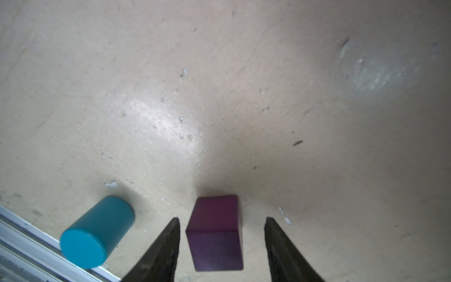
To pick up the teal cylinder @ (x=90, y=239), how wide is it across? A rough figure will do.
~0.03 m
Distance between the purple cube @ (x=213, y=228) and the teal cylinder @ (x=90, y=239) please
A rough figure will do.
~0.08 m
